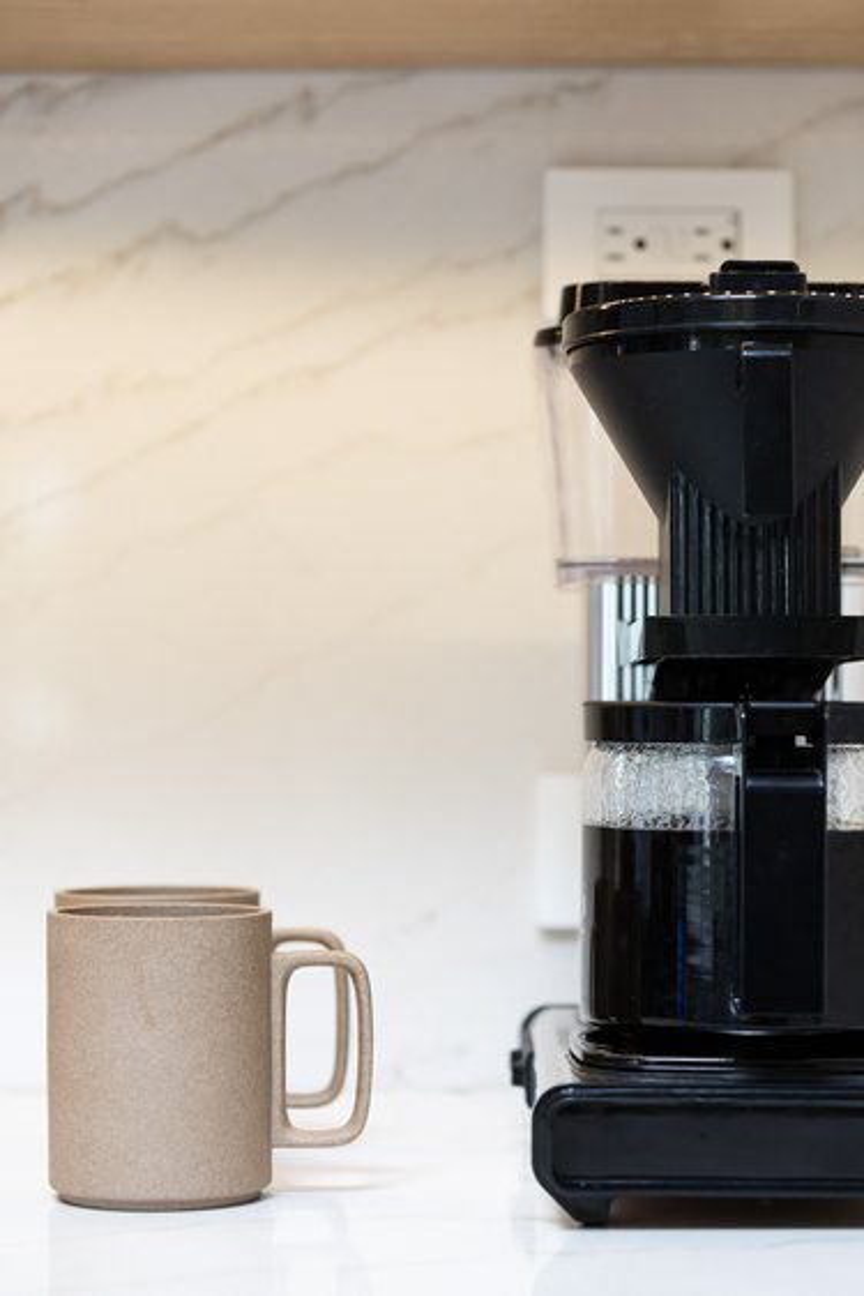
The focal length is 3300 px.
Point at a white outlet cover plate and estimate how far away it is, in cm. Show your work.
Location: (662, 197)
Endpoints: (544, 229), (791, 201)
Size in the image = sqrt((791 - 544)**2 + (229 - 201)**2) = 249 px
Real size ~ 11.6 cm
Distance = focal length * real size / size in the image = 3300 * 11.6 / 249 = 153.7 cm
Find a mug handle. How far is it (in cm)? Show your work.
Location: (279, 1048)
Endpoints: (316, 1147), (319, 951)
Size in the image = sqrt((319 - 316)**2 + (1147 - 951)**2) = 196 px
Real size ~ 7.3 cm
Distance = focal length * real size / size in the image = 3300 * 7.3 / 196 = 122.9 cm
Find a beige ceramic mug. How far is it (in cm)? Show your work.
Location: (176, 1055)
Endpoints: (155, 1209), (196, 905)
Size in the image = sqrt((196 - 155)**2 + (1209 - 905)**2) = 307 px
Real size ~ 11.1 cm
Distance = focal length * real size / size in the image = 3300 * 11.1 / 307 = 119.3 cm
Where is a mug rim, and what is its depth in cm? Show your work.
Location: (160, 912)
Endpoints: (49, 912), (270, 912)
Size in the image = 270 - 49 = 221 px
Real size ~ 8.4 cm
Distance = focal length * real size / size in the image = 3300 * 8.4 / 221 = 125.4 cm
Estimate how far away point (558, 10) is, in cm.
147.8
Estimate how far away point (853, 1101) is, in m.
1.160
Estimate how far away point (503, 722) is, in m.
1.556
